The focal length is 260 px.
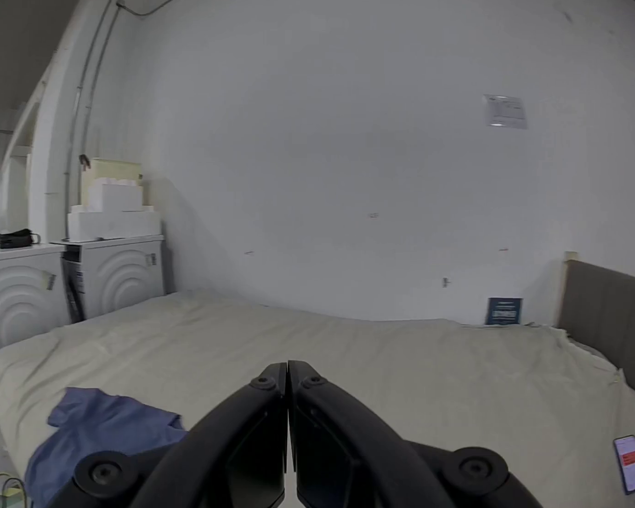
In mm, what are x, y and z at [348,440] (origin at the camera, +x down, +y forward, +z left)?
(50, 58, -9)

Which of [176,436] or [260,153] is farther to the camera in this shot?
[260,153]

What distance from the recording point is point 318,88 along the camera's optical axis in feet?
3.747

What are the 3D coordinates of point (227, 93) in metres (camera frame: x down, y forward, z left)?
(-0.961, 1.296, 0.517)

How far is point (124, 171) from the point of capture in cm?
129.1

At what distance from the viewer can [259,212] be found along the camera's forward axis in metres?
1.317

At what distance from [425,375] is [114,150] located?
2609 millimetres

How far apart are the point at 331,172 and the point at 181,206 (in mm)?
975

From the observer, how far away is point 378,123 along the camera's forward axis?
1084mm

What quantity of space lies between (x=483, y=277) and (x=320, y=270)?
75.8cm

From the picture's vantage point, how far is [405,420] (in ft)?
1.566

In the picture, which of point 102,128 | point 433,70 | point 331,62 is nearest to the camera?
point 433,70

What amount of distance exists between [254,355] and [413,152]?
1.029 metres

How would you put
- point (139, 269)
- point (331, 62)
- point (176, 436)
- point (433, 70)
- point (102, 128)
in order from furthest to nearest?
point (102, 128)
point (139, 269)
point (331, 62)
point (433, 70)
point (176, 436)

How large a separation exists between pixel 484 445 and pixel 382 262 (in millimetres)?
867

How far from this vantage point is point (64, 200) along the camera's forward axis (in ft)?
4.283

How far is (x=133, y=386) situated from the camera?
0.499 m

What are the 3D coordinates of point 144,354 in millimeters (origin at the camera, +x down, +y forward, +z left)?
(322, 658, 535)

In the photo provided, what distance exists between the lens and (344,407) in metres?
0.071

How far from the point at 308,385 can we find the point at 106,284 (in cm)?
144.2

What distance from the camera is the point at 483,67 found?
88.5 cm

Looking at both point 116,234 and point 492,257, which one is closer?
point 492,257

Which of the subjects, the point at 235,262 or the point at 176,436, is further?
the point at 235,262
